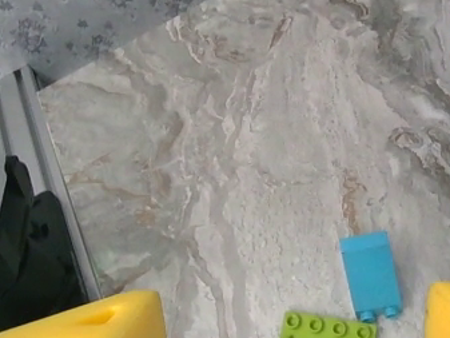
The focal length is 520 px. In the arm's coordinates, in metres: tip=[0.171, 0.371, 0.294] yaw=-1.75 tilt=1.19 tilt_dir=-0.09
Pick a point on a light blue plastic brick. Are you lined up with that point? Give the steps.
Light blue plastic brick: pixel (367, 255)
Where the gripper would land, going straight down: below the picture
Offset right in the picture ≈ 0.002 m
Offset up in the picture ≈ 0.122 m
Picture right, in the arm's axes = (cos(yaw), sin(yaw)) = (cos(-1.75), sin(-1.75)) = (-0.178, -0.984)
Picture up, in the arm's axes = (-sin(yaw), cos(yaw)) = (0.984, -0.178)
Move = offset right * picture right + offset up * picture up = 0.002 * (-0.178, -0.984) + 0.122 * (0.984, -0.178) = (0.120, -0.024) m
Goal = tip + move = (0.171, 0.371) + (0.120, -0.024) = (0.291, 0.347) m
Distance to move = sqrt(0.120^2 + (-0.024)^2) = 0.122 m
Lined up (within 0.02 m)? 0.122 >= 0.02, so no
